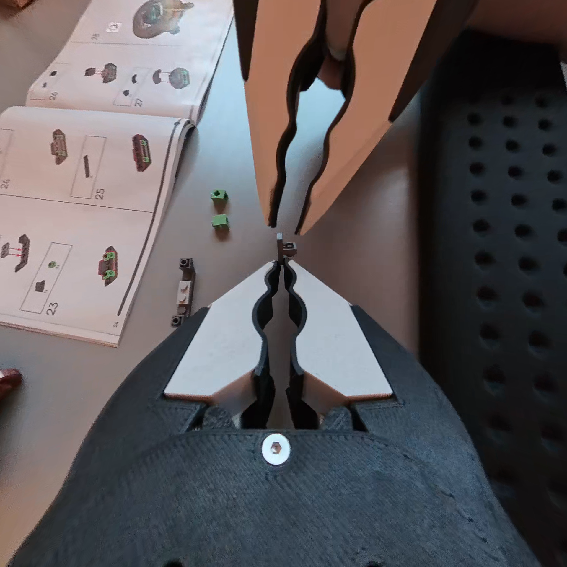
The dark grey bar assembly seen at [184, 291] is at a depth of 0.16 m.
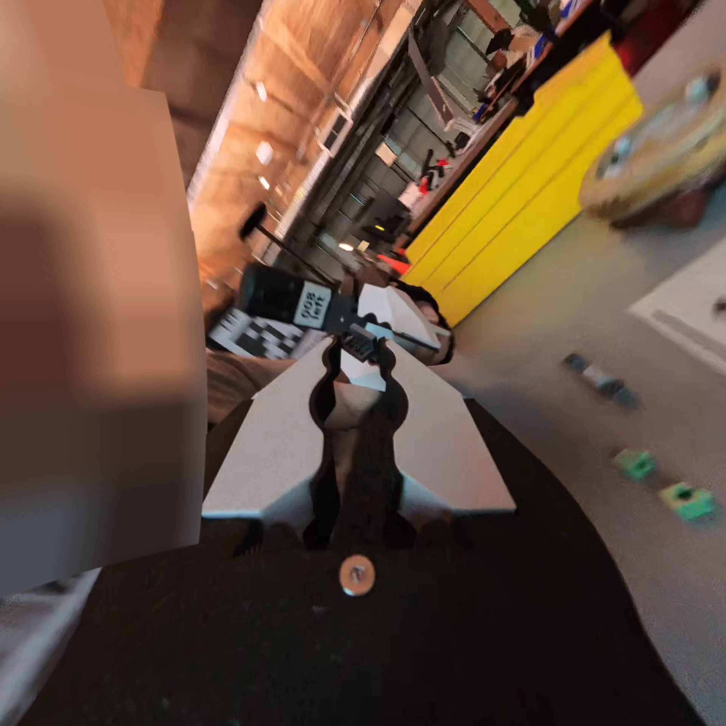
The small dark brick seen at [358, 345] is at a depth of 0.16 m.
